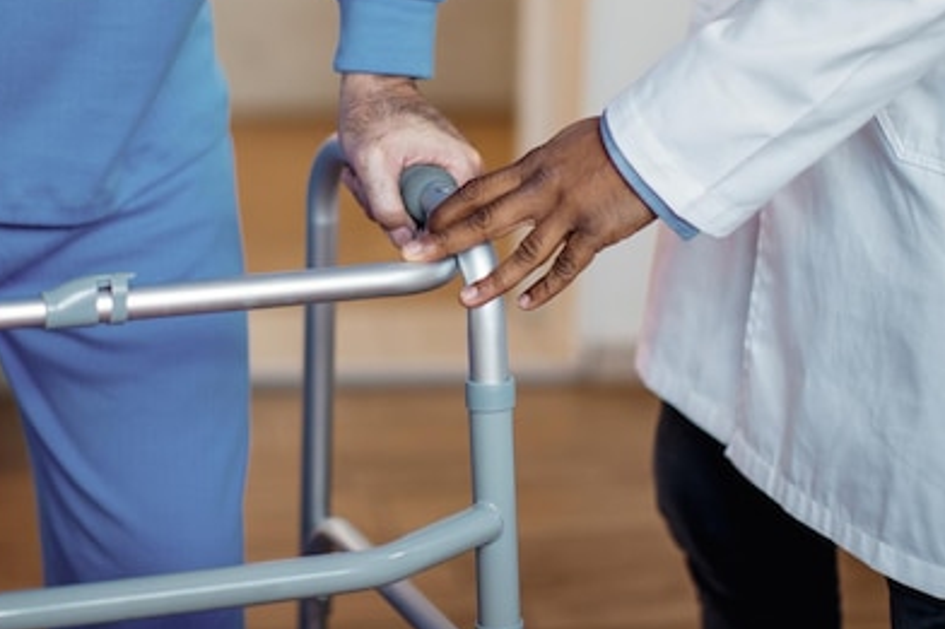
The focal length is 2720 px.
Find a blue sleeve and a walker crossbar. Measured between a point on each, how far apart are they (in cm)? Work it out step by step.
Blue sleeve: at (644, 189), depth ≈ 180.8 cm
Walker crossbar: at (128, 591), depth ≈ 167.1 cm
Difference across the image ≈ 41.2 cm
Depth difference = 180.8 - 167.1 = 13.7 cm
Distance = sqrt(difference across the image^2 + depth difference^2) = sqrt(41.2^2 + 13.7^2) = 43.4 cm
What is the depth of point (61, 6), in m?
1.872
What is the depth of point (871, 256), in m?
1.893
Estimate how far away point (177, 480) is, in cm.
199.1
